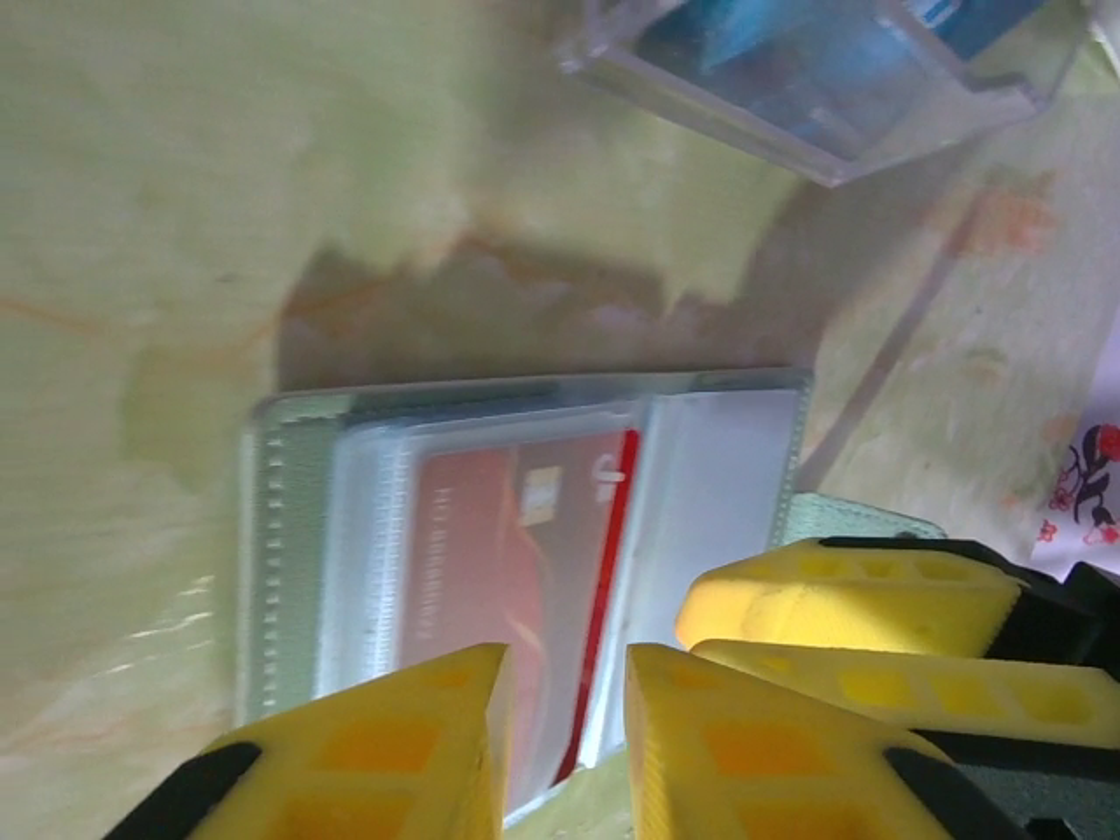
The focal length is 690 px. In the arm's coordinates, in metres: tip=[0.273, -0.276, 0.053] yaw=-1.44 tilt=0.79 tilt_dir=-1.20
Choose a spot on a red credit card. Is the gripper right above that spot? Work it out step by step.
Red credit card: pixel (511, 520)
Going straight down, the gripper lands at: (448, 556)
Error right in the picture ≈ 0.013 m
Error up in the picture ≈ 0.001 m
Picture right, in the arm's axes = (cos(yaw), sin(yaw)) = (cos(-1.44), sin(-1.44)) = (0.130, -0.991)
Picture up, in the arm's axes = (-sin(yaw), cos(yaw)) = (0.991, 0.130)
Move = error right × picture right + error up × picture up = 0.013 × (0.130, -0.991) + 0.001 × (0.991, 0.130) = (0.003, -0.013) m
Target = tip + move = (0.273, -0.276) + (0.003, -0.013) = (0.276, -0.289) m
Length of the move = √(0.003² + (-0.013)²) = 0.013 m
Lined up (within 0.02 m)? 0.013 < 0.02, so yes
